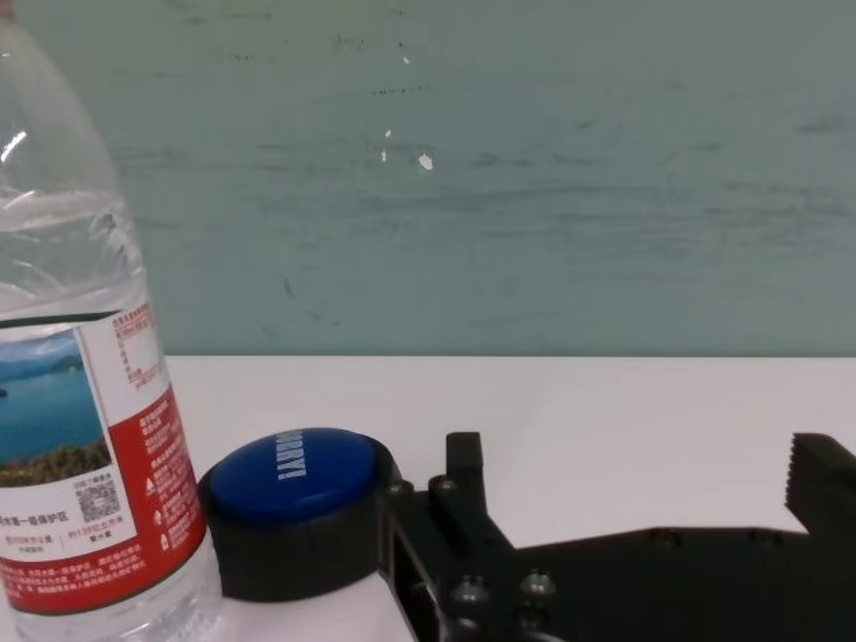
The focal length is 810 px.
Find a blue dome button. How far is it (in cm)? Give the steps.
Pixel: (296, 475)
Endpoints: (210, 488), (375, 464)
Span in pixels = sqrt((375 - 210)^2 + (488 - 464)^2) = 167 px
Real span ≈ 6.3 cm
Depth = focal length * real span / span in pixels = 810 * 6.3 / 167 = 30.6 cm
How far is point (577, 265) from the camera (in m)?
0.484
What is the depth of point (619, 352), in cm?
49.5
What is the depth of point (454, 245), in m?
0.501
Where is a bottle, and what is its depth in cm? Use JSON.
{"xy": [109, 558], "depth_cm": 23.7}
